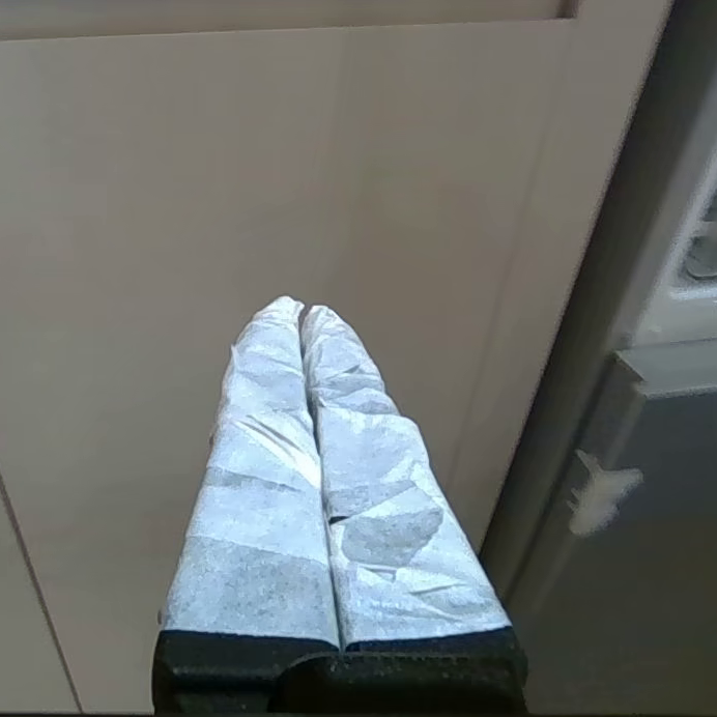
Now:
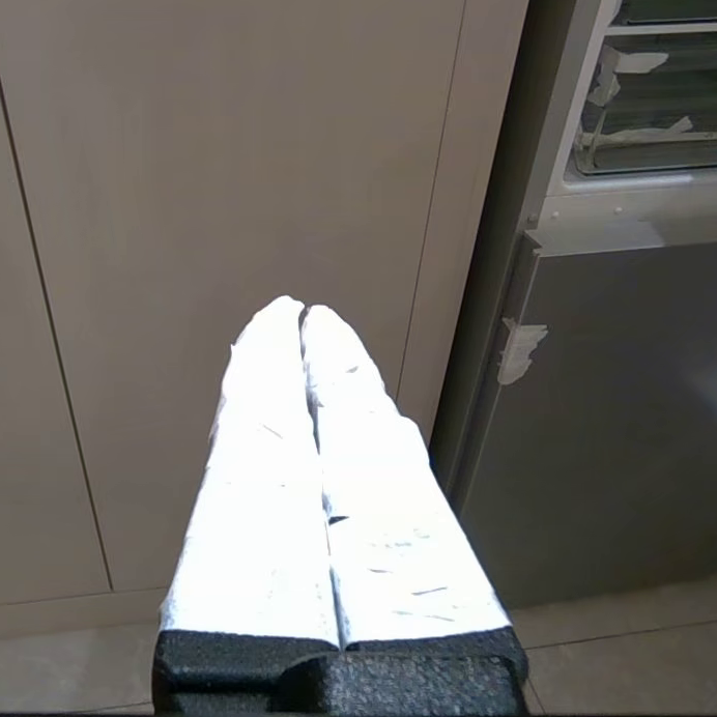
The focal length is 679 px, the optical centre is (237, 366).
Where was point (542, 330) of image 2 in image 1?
[633, 474]
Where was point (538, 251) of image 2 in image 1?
[638, 386]
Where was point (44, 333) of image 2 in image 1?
out of view
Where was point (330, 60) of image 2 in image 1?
[367, 150]
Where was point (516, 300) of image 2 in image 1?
[602, 436]
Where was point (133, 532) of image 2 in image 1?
[113, 677]
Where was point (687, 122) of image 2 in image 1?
out of view
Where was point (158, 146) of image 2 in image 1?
[125, 267]
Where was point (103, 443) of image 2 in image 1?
[70, 597]
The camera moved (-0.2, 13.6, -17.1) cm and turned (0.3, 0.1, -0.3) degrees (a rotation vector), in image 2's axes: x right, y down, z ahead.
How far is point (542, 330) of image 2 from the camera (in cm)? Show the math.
Same point in image 1: (633, 474)
Lens distortion: small
Without the rotation = (633, 474) rotated by (-0.3, -0.1, 0.3) degrees = (631, 480)
Disparity in y = 480 - 330 = 150 px
Pixels from centre = 480 - 366 = 114 px
Depth = (focal length × move down - pixels from centre × move ahead) / disparity = (679 × 13.6 - 114 × (-17.1)) / 150 = (9234.4 - (-1949.4)) / 150 = 11183.8 / 150 = 74.6 cm
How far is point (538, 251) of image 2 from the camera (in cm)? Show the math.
Same point in image 1: (638, 386)
Lens distortion: small
Without the rotation = (638, 386) rotated by (-0.3, -0.1, 0.3) degrees = (636, 392)
Disparity in y = 392 - 251 = 141 px
Pixels from centre = 392 - 366 = 26 px
Depth = (focal length × move down - pixels from centre × move ahead) / disparity = (679 × 13.6 - 26 × (-17.1)) / 141 = (9234.4 - (-444.6)) / 141 = 9679 / 141 = 68.6 cm
